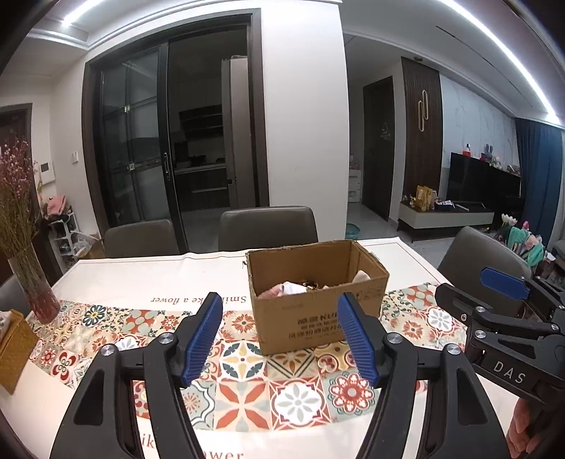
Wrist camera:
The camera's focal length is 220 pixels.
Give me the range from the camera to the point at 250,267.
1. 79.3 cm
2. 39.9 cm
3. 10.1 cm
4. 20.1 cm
2
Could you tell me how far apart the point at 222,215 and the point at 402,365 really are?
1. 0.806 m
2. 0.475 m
1
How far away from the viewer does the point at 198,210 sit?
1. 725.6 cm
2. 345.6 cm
2
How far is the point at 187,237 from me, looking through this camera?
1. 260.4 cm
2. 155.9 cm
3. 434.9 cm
1
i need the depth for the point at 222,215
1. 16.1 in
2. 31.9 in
2
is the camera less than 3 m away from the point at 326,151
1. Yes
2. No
1
